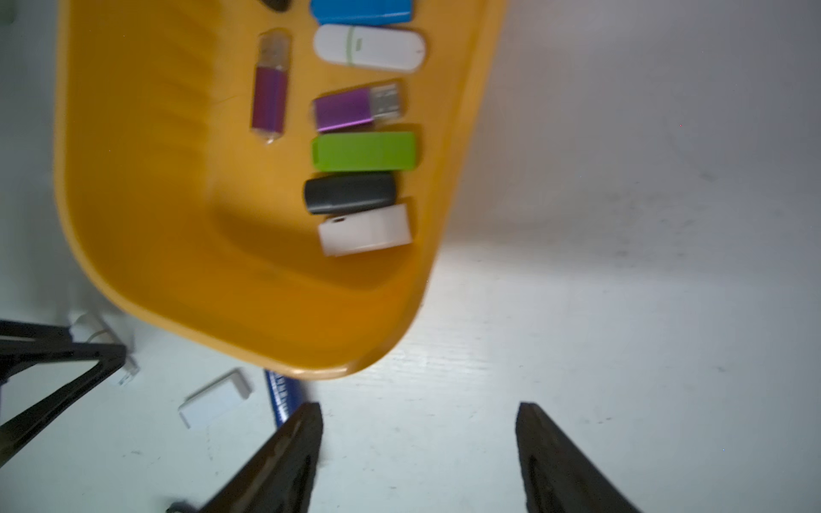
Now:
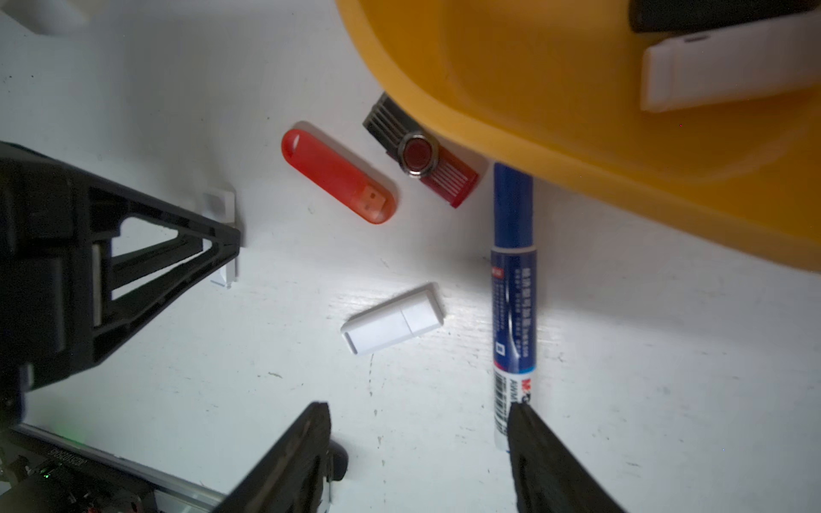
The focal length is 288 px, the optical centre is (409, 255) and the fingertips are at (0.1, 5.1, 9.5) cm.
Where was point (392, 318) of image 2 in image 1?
[210, 397]
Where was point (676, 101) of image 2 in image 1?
[340, 252]
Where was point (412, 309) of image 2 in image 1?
[222, 389]
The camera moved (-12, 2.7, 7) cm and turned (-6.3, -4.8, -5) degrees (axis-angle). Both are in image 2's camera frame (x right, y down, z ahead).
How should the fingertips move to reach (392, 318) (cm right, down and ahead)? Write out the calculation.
In image 1: (210, 397)
Lens distortion: small
Without the rotation = (210, 397) rotated by (6.3, 4.8, 5) degrees = (242, 339)
Parallax in x = 242 - 392 = -150 px
Pixels from centre = 242 - 409 = -167 px
Depth = (focal length * move right - pixels from centre * move ahead) / parallax = (288 * (-12) - (-167) * 7) / (-150) = (-3456 - (-1169)) / (-150) = -2287 / (-150) = 15.2 cm
Right of the camera ~ -0.9 cm
Down from the camera ~ 3.1 cm
Offset = (right, down, depth) - fingertips = (-0.9, 3.1, 15.2) - (0.1, 5.1, 9.5) = (-1.0, -2.0, 5.7) cm
If I closed now, would that point be between the fingertips? no
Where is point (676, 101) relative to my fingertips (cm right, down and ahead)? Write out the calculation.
In image 1: (340, 252)
Lens distortion: small
Without the rotation = (340, 252) rotated by (6.3, 4.8, 5) degrees = (366, 216)
Parallax in x = 366 - 676 = -310 px
Pixels from centre = 366 - 409 = -43 px
Depth = (focal length * move right - pixels from centre * move ahead) / parallax = (288 * (-12) - (-43) * 7) / (-310) = (-3456 - (-301)) / (-310) = -3155 / (-310) = 10.2 cm
Right of the camera ~ 9.5 cm
Down from the camera ~ -5.1 cm
Offset = (right, down, depth) - fingertips = (9.5, -5.1, 10.2) - (0.1, 5.1, 9.5) = (9.4, -10.2, 0.7) cm
If I closed now, would that point be between the fingertips? no
